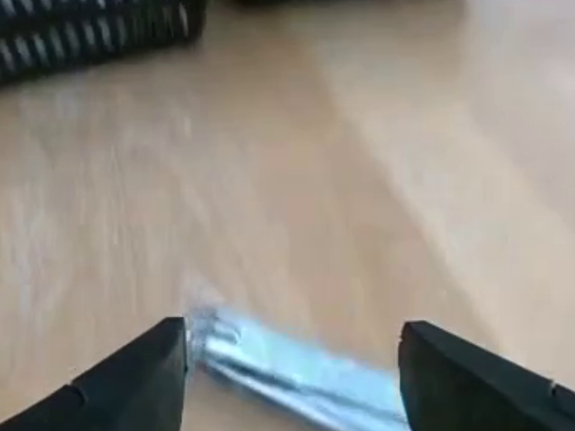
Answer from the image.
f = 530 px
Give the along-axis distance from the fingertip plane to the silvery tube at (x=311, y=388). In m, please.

Still 0.020 m.

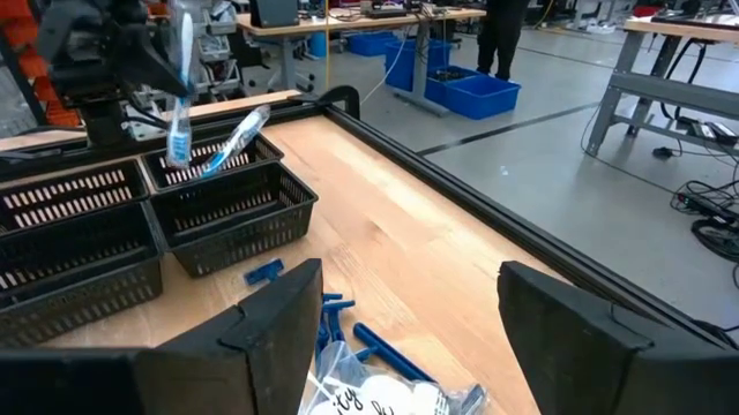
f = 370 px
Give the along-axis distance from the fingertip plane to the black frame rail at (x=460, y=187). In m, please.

Still 0.374 m.

